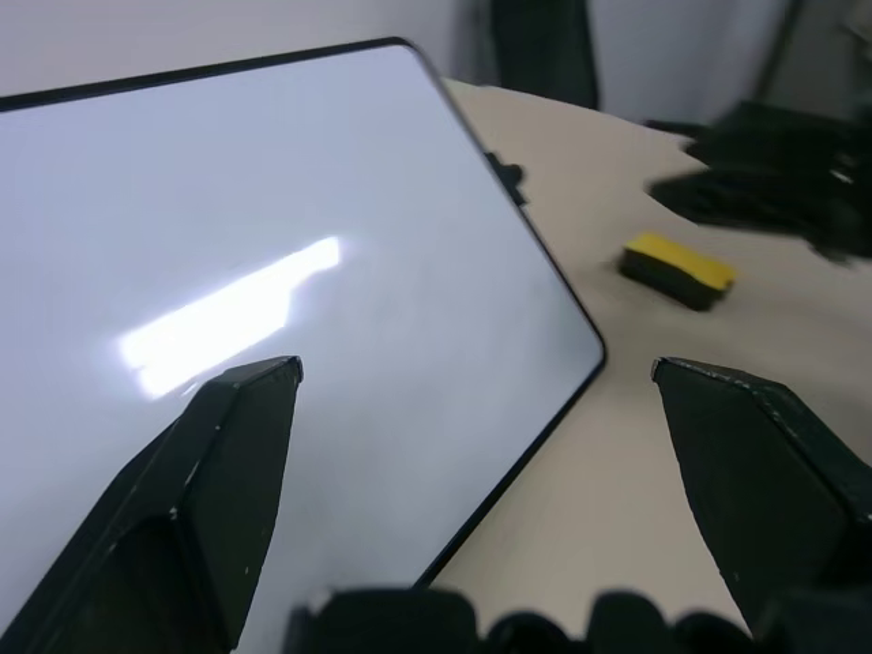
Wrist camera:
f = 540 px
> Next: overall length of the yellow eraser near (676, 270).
approx. 6.8 cm
